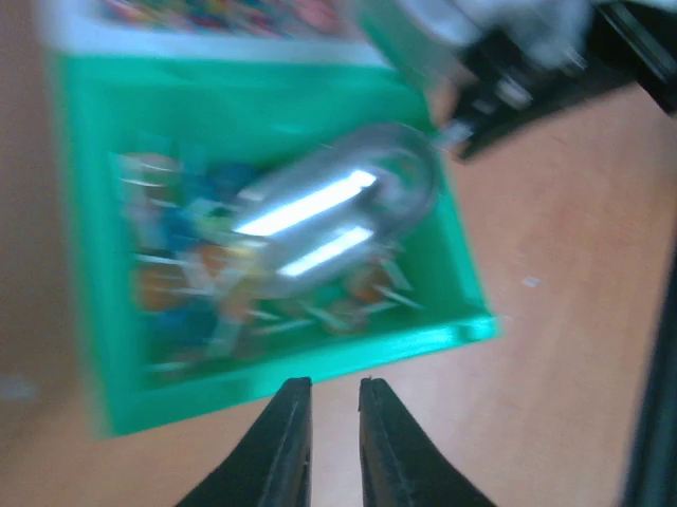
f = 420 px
What is the direct line distance between the surface at (x=143, y=469) and the surface at (x=598, y=292)? (in centimeters) Round it. Write numbers in words.
=> Thirty-one centimetres
Tell me how far into the scene the surface at (x=457, y=96) sits, measured from the camera. (in centimeters) Round it. Write numbers in words.
=> Nineteen centimetres
Please determine whether the surface at (x=194, y=387) is closer to the camera than the surface at (x=143, y=469). (yes/no)
=> Yes
Which is more close to camera, the surface at (x=613, y=467) or the surface at (x=197, y=146)?
=> The surface at (x=197, y=146)
Judging by depth only, is the surface at (x=278, y=266) nearer to the viewer than the surface at (x=598, y=292)? (yes/no)
=> Yes
